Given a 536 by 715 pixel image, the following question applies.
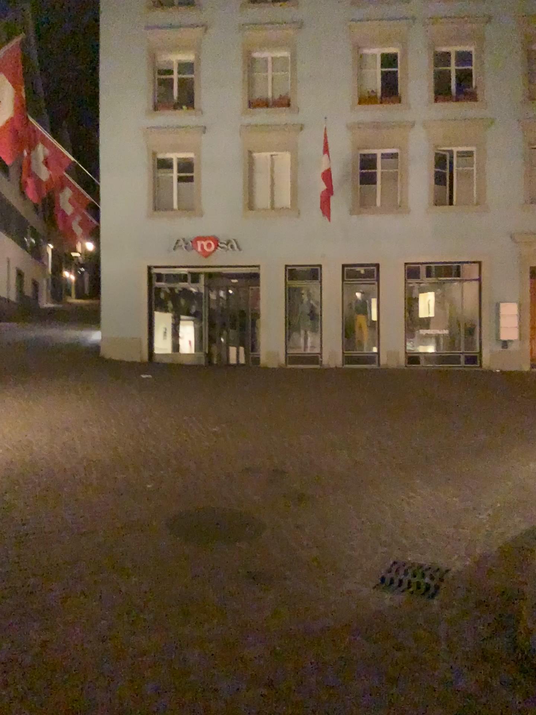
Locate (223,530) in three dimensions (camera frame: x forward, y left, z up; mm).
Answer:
(4148, 304, -1263)

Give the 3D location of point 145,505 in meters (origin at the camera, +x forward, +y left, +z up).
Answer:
(4.59, 0.94, -1.20)

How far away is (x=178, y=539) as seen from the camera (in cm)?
397

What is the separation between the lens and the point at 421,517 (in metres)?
4.51

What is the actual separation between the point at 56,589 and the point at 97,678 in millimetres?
852

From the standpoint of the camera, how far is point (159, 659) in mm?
2611

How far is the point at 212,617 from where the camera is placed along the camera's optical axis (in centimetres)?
298

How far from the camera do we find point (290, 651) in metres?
2.71

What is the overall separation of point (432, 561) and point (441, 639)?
974 millimetres

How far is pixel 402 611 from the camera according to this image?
122 inches

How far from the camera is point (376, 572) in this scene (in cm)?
360

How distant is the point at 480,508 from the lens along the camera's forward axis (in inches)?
181

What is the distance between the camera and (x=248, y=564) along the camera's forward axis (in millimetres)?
3629

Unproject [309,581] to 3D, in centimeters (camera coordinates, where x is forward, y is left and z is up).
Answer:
(344, -25, -134)
